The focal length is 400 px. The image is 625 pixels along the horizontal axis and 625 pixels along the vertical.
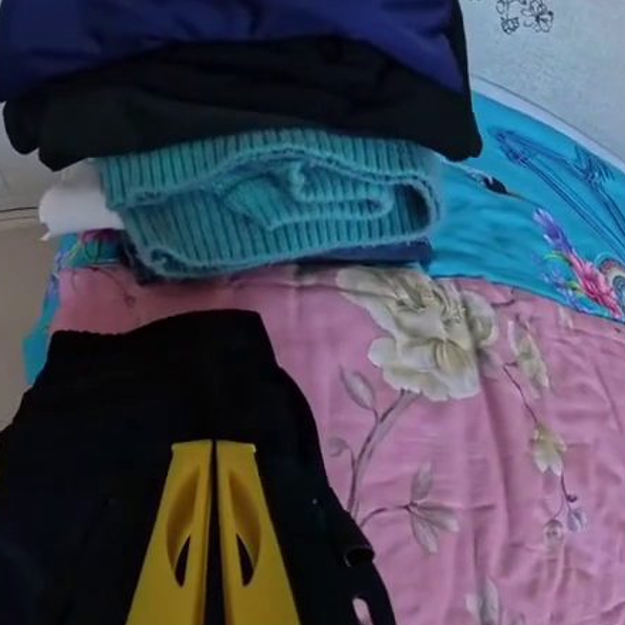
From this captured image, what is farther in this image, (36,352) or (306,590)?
(36,352)

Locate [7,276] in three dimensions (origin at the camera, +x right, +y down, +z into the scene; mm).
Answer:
(-859, -168, 958)

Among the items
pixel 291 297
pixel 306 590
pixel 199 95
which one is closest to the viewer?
pixel 306 590

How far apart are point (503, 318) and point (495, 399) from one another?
10.9cm

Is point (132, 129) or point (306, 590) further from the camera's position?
point (132, 129)

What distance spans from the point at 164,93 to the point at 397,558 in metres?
0.364

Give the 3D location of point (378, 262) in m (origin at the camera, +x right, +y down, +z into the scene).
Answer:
(0.067, -0.052, 0.416)

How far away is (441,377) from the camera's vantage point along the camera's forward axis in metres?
0.366

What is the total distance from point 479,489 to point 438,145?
27.1 centimetres

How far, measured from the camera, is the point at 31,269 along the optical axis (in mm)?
994

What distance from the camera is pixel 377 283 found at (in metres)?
0.402

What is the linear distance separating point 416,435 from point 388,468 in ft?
0.137

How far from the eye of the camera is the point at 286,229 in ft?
0.994

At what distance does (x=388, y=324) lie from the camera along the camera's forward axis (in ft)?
1.231

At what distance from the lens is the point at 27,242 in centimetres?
104.2

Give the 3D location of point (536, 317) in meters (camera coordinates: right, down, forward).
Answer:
(0.275, -0.010, 0.471)

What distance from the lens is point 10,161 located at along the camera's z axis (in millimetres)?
914

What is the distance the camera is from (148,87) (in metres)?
0.237

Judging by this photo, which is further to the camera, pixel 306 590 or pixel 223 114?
pixel 223 114

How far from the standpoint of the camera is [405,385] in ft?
1.137

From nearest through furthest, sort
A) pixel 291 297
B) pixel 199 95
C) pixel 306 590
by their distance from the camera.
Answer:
1. pixel 306 590
2. pixel 199 95
3. pixel 291 297

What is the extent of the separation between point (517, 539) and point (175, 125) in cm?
42.1

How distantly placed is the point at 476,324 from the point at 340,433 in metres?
0.216
